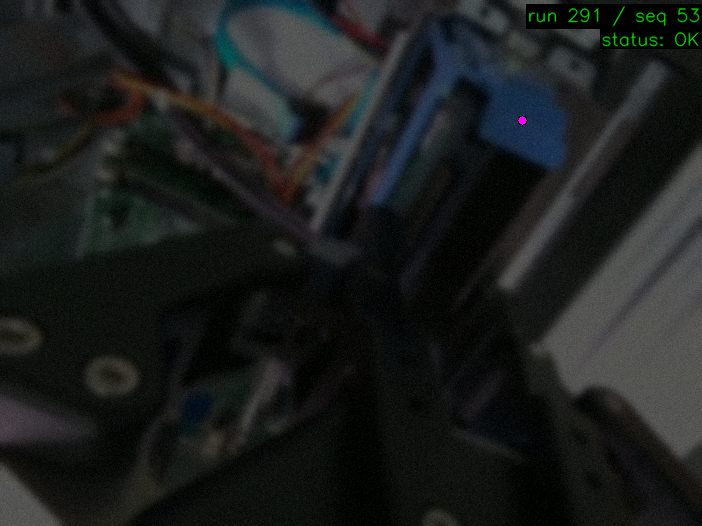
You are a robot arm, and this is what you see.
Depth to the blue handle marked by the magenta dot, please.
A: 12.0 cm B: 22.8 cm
A: 12.0 cm
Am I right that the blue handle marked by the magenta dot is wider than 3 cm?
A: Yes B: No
B: No
